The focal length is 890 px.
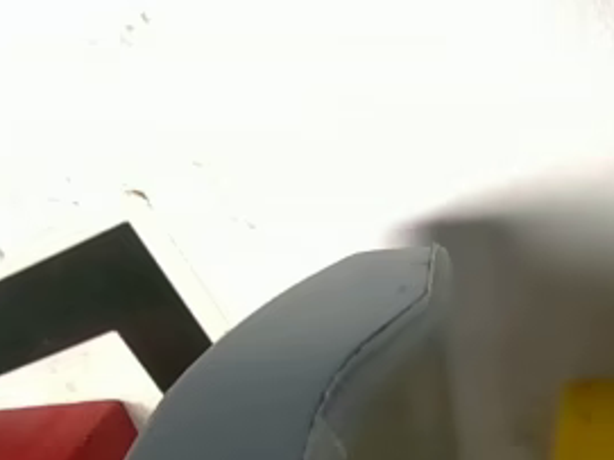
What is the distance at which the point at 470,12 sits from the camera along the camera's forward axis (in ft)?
0.43

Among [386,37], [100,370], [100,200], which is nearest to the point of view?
[386,37]

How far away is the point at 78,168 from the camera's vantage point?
6.59 inches

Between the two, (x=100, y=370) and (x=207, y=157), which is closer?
(x=207, y=157)

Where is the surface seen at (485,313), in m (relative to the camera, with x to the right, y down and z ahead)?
(0.031, 0.015, 0.153)

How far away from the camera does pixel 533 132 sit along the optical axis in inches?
5.35

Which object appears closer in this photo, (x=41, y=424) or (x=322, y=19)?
(x=322, y=19)

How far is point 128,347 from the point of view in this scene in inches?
7.22

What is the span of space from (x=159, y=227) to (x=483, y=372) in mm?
65

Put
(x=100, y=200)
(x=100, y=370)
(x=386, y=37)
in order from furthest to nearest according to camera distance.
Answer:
(x=100, y=370), (x=100, y=200), (x=386, y=37)

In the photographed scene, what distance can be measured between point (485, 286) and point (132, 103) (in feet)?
0.22

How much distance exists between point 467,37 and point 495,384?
0.06 m

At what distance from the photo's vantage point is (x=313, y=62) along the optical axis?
0.14 meters

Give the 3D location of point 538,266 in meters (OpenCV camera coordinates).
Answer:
(0.039, 0.006, 0.145)

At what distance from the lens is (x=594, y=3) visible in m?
0.12

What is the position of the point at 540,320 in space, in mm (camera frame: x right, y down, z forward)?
(41, 16, 150)

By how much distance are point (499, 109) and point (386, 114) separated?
0.059 ft

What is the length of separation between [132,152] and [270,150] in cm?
2.6

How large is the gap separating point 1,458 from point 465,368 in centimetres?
9.6

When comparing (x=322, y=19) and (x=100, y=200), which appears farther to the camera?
(x=100, y=200)

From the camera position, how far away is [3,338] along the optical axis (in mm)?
193

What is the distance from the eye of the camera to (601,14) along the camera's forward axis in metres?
0.12

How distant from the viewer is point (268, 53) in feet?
0.48
